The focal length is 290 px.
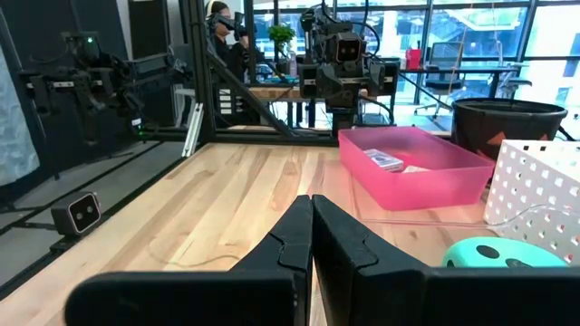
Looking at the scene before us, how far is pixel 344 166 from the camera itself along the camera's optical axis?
2.064ft

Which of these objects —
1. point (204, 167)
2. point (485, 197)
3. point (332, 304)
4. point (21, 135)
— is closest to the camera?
point (332, 304)

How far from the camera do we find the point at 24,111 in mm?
2534

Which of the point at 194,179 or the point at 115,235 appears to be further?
the point at 194,179

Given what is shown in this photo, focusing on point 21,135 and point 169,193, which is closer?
point 169,193

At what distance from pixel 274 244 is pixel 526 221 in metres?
0.39

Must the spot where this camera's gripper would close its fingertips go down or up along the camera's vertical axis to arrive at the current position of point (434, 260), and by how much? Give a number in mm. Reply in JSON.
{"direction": "down", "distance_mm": 98}

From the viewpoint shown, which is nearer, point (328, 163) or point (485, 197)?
point (485, 197)

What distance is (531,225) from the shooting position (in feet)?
1.07

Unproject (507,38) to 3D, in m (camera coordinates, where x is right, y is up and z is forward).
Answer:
(3.155, 1.781, 4.202)

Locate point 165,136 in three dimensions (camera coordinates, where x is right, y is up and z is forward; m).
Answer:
(-0.341, 0.073, 0.821)

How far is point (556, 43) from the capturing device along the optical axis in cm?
406.0

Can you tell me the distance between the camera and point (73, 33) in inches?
26.24

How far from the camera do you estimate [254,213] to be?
0.46 meters

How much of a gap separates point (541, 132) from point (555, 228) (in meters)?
0.26

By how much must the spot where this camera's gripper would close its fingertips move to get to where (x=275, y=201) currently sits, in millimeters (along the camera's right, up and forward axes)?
(-32, -46, 384)

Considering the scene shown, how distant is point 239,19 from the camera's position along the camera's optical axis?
2.16 m

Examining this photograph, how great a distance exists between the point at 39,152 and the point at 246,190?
306.4 cm

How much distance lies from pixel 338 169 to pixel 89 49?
24.77 inches

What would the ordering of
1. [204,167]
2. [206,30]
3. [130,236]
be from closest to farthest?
[130,236] → [204,167] → [206,30]

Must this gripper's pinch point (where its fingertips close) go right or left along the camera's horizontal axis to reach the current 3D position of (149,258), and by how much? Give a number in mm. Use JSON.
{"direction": "left", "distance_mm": 180}

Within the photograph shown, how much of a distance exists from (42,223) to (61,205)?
2226mm

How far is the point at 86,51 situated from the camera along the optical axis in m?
0.67

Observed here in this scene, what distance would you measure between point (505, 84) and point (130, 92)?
471.5 cm

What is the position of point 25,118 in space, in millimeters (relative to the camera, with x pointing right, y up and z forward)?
(-2285, 386, 2551)

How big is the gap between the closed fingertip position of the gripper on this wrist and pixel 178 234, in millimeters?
349

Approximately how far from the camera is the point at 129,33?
3580 millimetres
